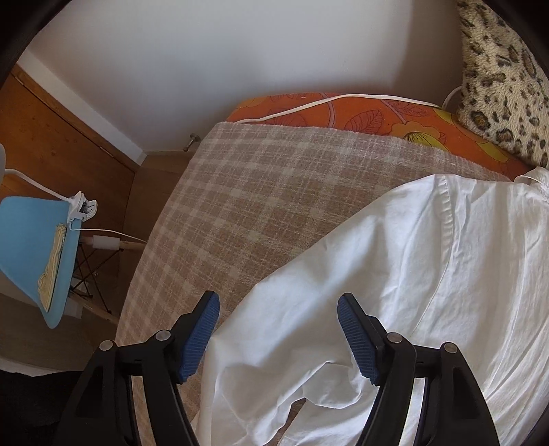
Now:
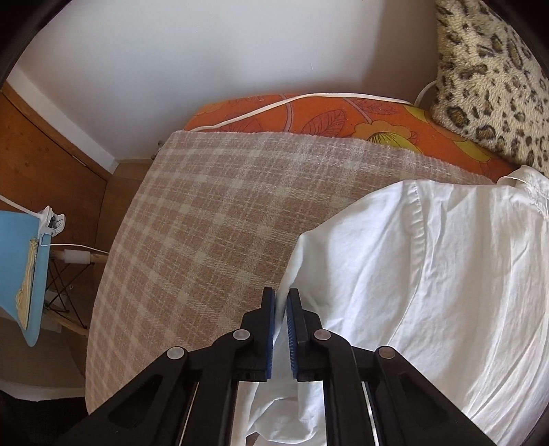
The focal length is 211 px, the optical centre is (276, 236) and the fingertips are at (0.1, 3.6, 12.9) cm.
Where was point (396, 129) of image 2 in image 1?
[427, 130]
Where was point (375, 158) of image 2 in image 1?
[410, 154]
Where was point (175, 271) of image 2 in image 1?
[226, 249]
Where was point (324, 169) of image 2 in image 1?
[367, 162]
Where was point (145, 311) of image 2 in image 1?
[192, 287]
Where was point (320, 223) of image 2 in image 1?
[366, 207]
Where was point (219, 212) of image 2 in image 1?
[271, 196]
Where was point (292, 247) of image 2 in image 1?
[342, 227]
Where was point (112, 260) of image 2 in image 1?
[154, 241]
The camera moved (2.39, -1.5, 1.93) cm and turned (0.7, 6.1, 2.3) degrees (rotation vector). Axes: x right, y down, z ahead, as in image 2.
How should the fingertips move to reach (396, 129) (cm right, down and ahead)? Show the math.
In image 1: (427, 130)
Lens distortion: too large to triangulate
Depth by eye: about 16.6 cm
Right of the camera: about 12.0 cm
Down from the camera: about -10.7 cm
Offset = (right, down, depth) - fingertips = (12.0, -10.7, 16.6) - (0.1, 3.6, 12.9) = (11.9, -14.3, 3.7) cm
Between the fingers? no
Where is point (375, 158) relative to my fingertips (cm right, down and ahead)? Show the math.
In image 1: (410, 154)
Lens distortion: too large to triangulate
Depth by eye: about 15.6 cm
Right of the camera: about 8.4 cm
Down from the camera: about -6.6 cm
Offset = (right, down, depth) - fingertips = (8.4, -6.6, 15.6) - (0.1, 3.6, 12.9) = (8.3, -10.2, 2.7) cm
Between the fingers? no
